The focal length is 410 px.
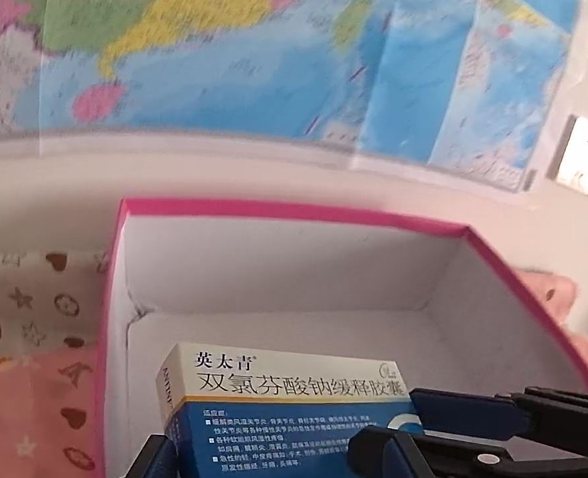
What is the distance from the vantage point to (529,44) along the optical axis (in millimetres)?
317

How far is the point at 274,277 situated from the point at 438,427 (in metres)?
0.194

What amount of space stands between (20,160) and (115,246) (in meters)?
0.129

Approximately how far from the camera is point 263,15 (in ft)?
0.859

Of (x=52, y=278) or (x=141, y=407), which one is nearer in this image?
(x=141, y=407)

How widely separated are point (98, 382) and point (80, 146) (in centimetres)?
19.7

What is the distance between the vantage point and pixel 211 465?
0.098 meters

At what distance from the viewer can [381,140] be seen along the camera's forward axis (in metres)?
0.336

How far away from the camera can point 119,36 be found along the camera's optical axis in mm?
241

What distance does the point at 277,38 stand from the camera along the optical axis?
273 mm

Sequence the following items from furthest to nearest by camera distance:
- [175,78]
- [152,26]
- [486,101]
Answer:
[486,101], [175,78], [152,26]

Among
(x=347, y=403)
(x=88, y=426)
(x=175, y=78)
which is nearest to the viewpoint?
(x=347, y=403)

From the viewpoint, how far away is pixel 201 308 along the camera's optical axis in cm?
32.5

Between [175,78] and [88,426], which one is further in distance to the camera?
[175,78]

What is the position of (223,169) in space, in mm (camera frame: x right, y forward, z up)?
(-54, 313, 55)

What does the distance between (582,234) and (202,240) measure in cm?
49.9

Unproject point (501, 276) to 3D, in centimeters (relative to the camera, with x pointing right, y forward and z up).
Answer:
(17.4, 31.3, -2.4)

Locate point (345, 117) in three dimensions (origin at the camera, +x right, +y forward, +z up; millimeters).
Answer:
(40, 318, 99)

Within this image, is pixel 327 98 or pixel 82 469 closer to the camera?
pixel 82 469

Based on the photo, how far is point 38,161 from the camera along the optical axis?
0.858 feet

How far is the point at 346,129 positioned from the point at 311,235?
0.092 meters

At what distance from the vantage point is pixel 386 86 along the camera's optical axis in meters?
0.311

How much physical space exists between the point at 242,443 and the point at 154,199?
7.77 inches
